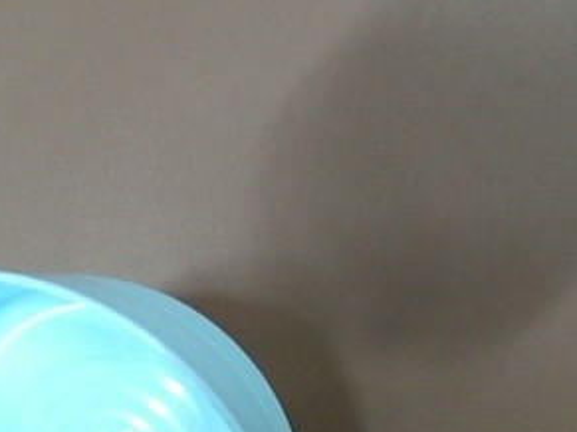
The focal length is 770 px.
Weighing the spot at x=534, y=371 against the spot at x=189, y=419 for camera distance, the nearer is the spot at x=189, y=419.
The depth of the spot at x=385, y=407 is 29.2 cm.
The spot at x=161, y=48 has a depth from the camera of 28.7 cm.
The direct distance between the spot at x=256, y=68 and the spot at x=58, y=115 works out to 7.8 cm.
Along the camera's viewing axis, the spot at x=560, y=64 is 26.0 cm out.
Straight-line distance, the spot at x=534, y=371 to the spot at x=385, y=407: 5.8 cm.
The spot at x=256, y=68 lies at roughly 28.3 cm from the camera.
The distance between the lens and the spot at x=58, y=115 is 29.7 cm.
